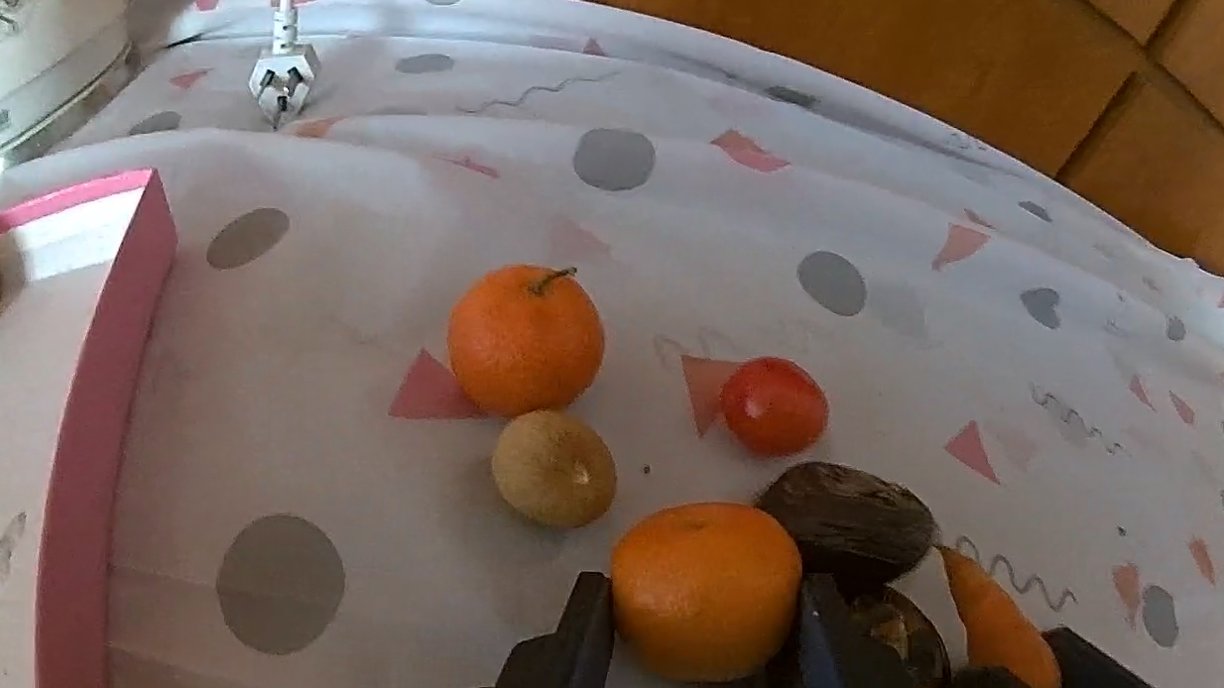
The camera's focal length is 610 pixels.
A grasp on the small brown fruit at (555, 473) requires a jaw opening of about 1.1 in.
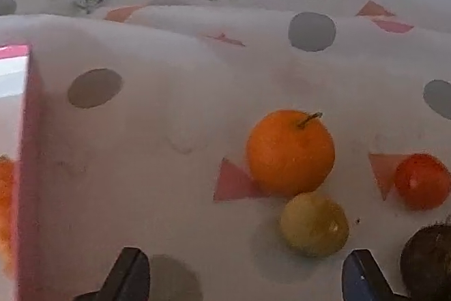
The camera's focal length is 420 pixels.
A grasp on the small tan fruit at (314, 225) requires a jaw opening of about 1.1 in.
